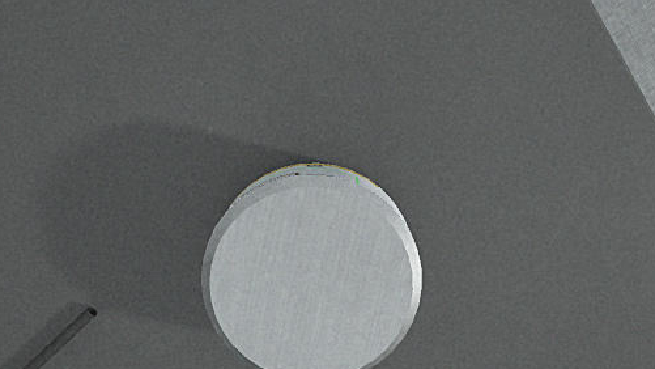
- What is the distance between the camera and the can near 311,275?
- 0.226 m
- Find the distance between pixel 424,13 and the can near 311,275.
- 0.114 m
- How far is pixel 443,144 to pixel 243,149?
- 0.084 m
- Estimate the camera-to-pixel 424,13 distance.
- 0.241 m
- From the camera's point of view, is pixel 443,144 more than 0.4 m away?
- nope
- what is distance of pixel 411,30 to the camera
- 0.243 m
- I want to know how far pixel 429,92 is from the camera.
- 0.248 m
